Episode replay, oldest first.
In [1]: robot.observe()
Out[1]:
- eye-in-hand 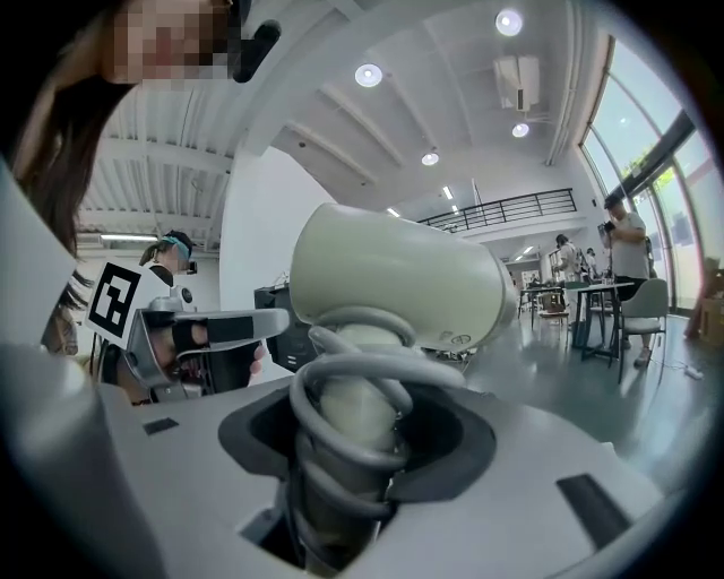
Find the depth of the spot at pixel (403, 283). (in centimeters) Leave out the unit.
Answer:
9.2
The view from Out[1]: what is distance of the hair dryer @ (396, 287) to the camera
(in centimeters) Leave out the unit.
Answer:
9.2
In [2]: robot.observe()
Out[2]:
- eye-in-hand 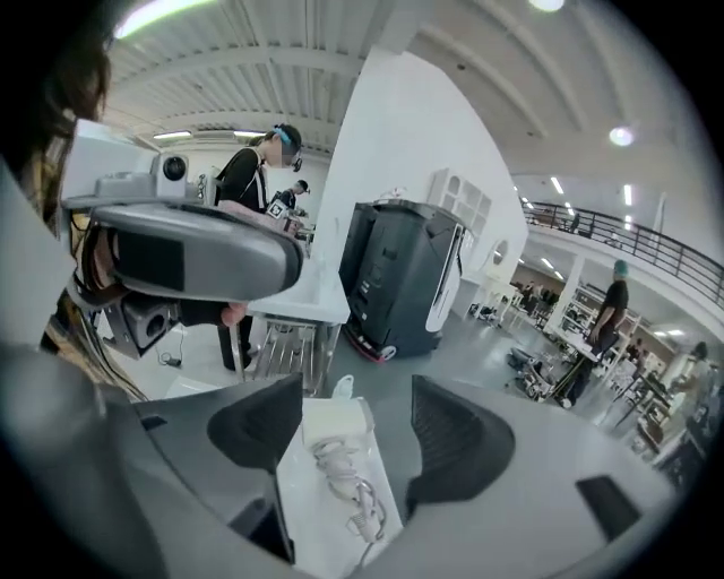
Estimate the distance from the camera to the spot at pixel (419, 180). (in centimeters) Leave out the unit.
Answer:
177.6
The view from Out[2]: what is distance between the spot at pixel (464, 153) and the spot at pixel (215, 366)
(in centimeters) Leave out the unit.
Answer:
349.7
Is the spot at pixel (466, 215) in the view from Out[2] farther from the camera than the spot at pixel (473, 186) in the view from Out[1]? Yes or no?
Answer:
no
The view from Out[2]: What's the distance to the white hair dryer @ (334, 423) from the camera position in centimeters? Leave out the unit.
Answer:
22.5
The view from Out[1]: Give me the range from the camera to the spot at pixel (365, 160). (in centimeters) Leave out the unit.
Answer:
489.8
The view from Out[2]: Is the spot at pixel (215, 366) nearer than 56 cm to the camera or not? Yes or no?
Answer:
no
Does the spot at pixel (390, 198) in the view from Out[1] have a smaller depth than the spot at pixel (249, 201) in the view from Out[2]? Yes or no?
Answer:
no
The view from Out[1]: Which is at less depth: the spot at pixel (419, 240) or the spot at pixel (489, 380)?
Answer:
spot at pixel (419, 240)
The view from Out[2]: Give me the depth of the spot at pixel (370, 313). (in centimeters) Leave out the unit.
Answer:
111.5
